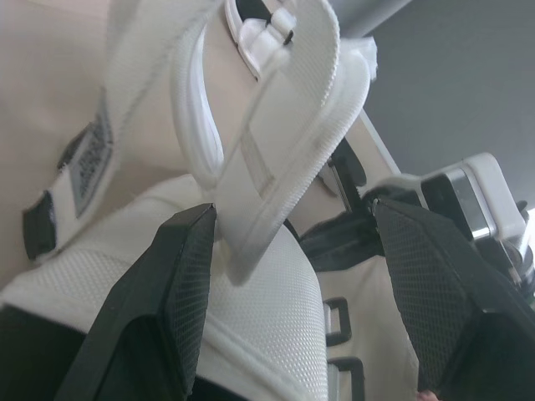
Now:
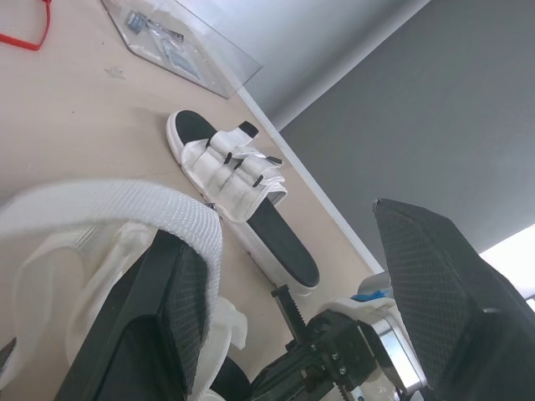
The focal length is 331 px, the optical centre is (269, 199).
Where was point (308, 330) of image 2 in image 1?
[362, 202]
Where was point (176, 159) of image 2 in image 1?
[234, 38]
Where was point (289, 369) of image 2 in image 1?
[342, 227]
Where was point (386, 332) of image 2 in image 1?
[461, 180]
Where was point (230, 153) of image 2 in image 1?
[291, 31]
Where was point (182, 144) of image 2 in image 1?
[241, 21]
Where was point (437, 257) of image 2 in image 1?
on the gripper
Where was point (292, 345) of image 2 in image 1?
[343, 214]
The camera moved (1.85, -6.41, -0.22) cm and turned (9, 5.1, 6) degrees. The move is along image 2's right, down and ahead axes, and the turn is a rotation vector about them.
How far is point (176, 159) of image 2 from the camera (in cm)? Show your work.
Match in image 1: (234, 38)
Lens distortion: small
Without the rotation = (234, 38) rotated by (-9, -5.1, -6) degrees = (193, 102)
Disparity in y = 102 − 159 = -57 px
Pixels from centre = 102 − 199 = -97 px
Depth = (focal length × move down − pixels from centre × move ahead) ÷ disparity = (331 × (-6.41) − (-97) × (-0.22)) ÷ (-57) = (-2121.71 − 21.34) ÷ (-57) = -2143.05 ÷ (-57) = 37.6 cm
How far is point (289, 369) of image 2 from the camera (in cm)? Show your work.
Match in image 1: (342, 227)
Lens distortion: small
Without the rotation = (342, 227) rotated by (-9, -5.1, -6) degrees = (318, 273)
Disparity in y = 273 − 369 = -96 px
Pixels from centre = 273 − 199 = 74 px
Depth = (focal length × move down − pixels from centre × move ahead) ÷ disparity = (331 × (-6.41) − 74 × (-0.22)) ÷ (-96) = (-2121.71 − (-16.28)) ÷ (-96) = -2105.43 ÷ (-96) = 21.9 cm
